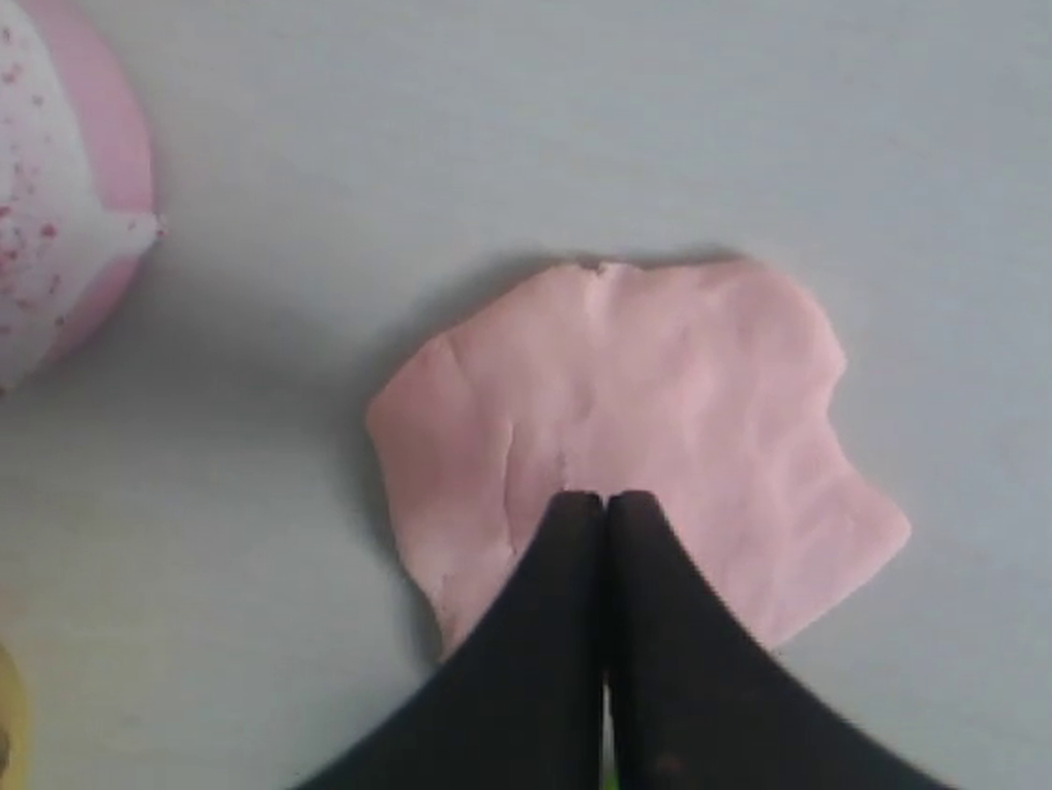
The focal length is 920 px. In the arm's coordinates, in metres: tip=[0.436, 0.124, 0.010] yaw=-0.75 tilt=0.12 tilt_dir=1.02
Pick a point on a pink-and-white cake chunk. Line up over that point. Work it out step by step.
Pink-and-white cake chunk: at (57, 173)
Where the gripper would land: (607, 482)
Gap right in the picture ≈ -0.070 m
Gap up in the picture ≈ 0.048 m
Picture right, in the arm's axes = (cos(yaw), sin(yaw)) = (cos(-0.75), sin(-0.75)) = (0.732, -0.682)
Picture up, in the arm's axes = (-sin(yaw), cos(yaw)) = (0.682, 0.732)
Move = gap right × picture right + gap up × picture up = -0.070 × (0.732, -0.682) + 0.048 × (0.682, 0.732) = (-0.019, 0.083) m
New position = tip + move = (0.436, 0.124) + (-0.019, 0.083) = (0.417, 0.207) m
Distance to move = √((-0.019)² + 0.083²) = 0.085 m
Lined up before the move (within 0.02 m)? 0.085 ≥ 0.02, so no
